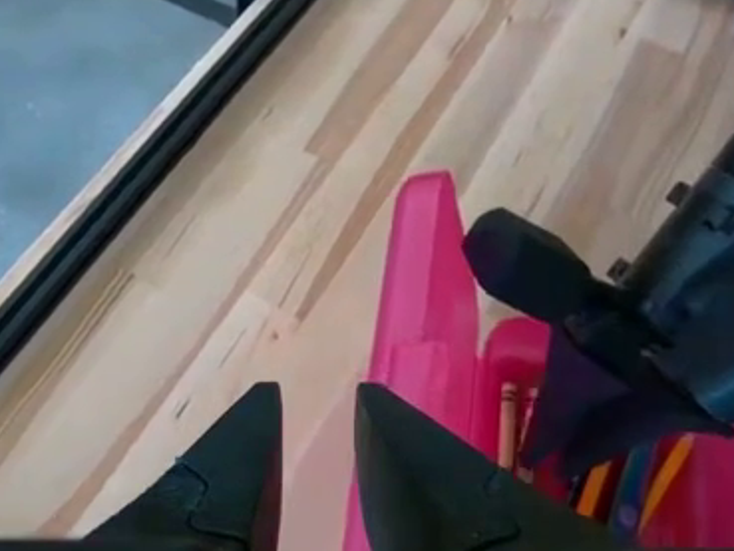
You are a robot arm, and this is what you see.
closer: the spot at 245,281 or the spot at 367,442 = spot at 367,442
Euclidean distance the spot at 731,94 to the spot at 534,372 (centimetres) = 31.2
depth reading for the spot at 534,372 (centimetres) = 40.0
